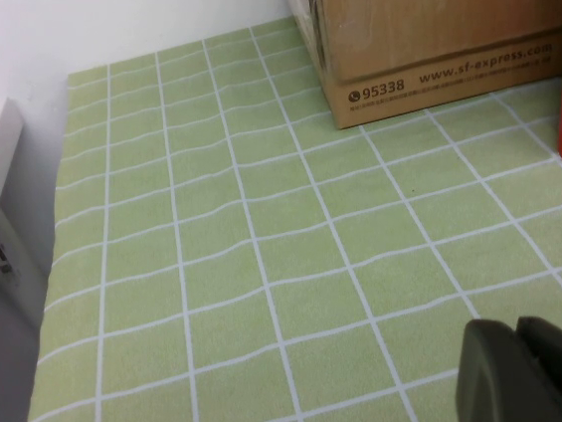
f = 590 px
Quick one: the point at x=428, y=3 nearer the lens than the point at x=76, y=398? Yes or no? No
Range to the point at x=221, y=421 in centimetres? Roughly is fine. Roughly 29 cm.
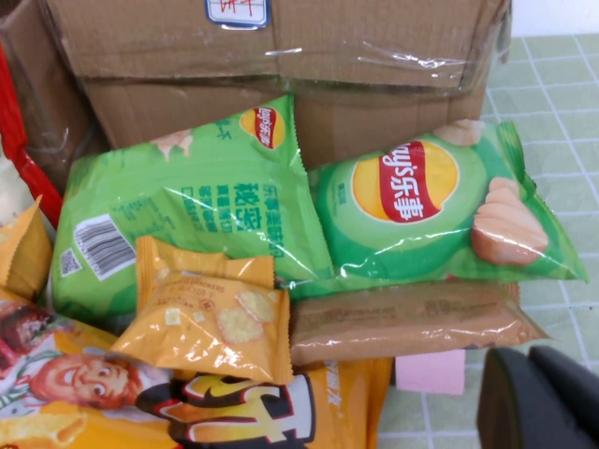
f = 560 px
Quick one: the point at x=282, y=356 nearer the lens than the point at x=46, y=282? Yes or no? Yes
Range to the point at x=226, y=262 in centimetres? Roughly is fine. Roughly 33 cm.
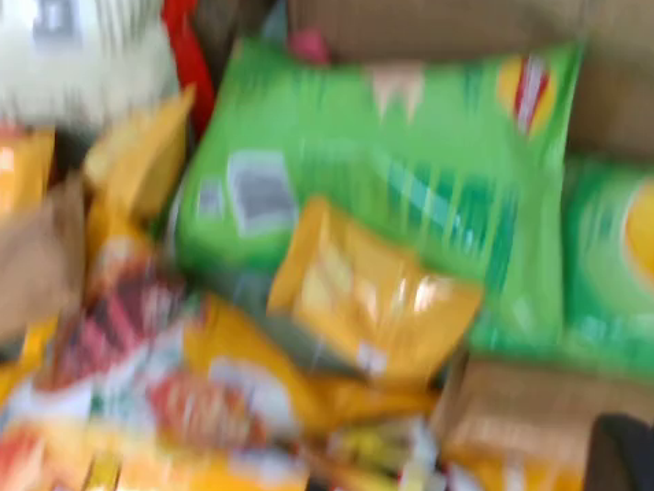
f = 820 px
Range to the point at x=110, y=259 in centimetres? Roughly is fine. Roughly 34 cm.
